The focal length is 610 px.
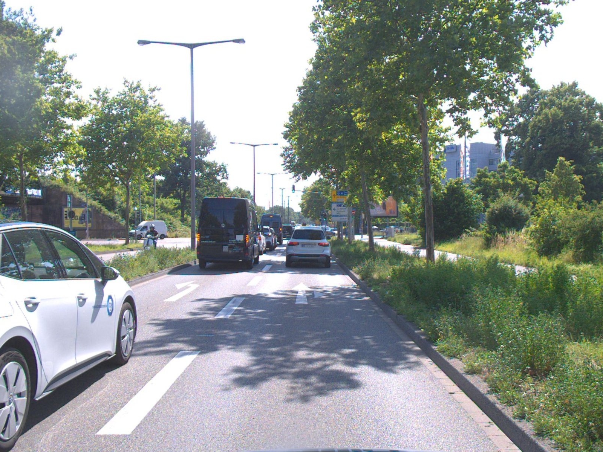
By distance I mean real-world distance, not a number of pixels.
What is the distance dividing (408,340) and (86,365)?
460 centimetres

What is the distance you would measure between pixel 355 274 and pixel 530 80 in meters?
7.59

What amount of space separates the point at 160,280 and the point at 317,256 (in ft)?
25.8

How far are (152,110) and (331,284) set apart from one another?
114ft

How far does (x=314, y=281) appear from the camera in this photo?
59.7ft

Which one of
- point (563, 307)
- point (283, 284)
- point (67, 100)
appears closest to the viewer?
point (563, 307)

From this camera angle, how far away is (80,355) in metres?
5.39

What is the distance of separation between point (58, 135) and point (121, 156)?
1686 cm

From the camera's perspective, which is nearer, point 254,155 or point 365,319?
point 365,319

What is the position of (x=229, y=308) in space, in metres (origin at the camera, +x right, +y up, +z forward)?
(-1.38, -1.51, 11.71)

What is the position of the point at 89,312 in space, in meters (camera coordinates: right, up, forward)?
(-1.92, -0.75, 5.60)

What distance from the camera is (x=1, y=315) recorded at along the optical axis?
157 inches

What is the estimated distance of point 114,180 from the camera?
51.8 metres

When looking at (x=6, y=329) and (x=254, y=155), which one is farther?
(x=254, y=155)

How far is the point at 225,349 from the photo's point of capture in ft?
25.6

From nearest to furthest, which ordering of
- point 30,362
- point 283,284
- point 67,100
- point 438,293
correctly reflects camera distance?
point 30,362
point 438,293
point 283,284
point 67,100

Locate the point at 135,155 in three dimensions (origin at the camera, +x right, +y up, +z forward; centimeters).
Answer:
(-1241, 501, 4592)

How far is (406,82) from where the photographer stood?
15.4 m

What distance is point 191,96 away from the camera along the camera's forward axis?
2998 centimetres

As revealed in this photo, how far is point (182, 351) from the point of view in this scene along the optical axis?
25.2 ft

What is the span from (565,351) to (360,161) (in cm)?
2483

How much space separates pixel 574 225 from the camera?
23700 millimetres

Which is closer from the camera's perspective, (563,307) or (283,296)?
(563,307)
